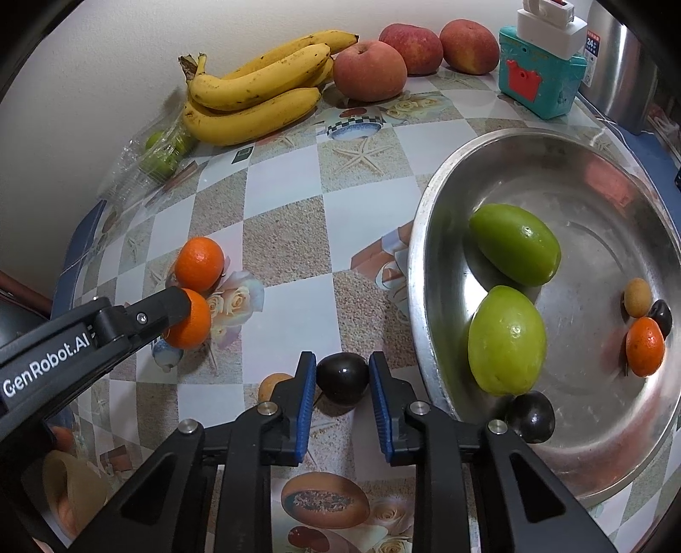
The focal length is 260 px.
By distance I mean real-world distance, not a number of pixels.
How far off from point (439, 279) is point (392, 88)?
19.7cm

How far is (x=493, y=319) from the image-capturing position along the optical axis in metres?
0.098

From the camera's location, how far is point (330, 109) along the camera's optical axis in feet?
0.733

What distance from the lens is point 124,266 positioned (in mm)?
234

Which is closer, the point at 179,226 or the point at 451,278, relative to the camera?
the point at 451,278

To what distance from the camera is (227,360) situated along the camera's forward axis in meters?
0.161

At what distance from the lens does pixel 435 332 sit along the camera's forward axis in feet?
0.348

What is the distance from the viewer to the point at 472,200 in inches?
5.33

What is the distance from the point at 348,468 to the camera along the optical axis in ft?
0.394

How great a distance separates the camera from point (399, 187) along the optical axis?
0.166 m

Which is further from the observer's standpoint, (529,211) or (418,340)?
(529,211)

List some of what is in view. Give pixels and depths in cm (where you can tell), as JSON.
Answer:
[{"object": "dark plum", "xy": [342, 376], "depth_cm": 11.8}, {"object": "teal toy box", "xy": [536, 81]}, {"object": "steel bowl", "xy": [419, 298], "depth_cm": 10.8}, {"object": "metal pot", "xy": [625, 64]}, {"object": "small tan fruit", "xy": [273, 383]}]

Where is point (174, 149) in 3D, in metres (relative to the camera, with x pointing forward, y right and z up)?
(0.245, -0.207, 0.180)

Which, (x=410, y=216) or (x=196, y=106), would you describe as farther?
(x=196, y=106)

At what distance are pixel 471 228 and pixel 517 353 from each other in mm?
73

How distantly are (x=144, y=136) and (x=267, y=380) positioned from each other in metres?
0.455

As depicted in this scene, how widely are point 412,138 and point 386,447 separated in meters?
0.209

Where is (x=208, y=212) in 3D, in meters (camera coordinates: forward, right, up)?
(0.211, -0.120, 0.074)
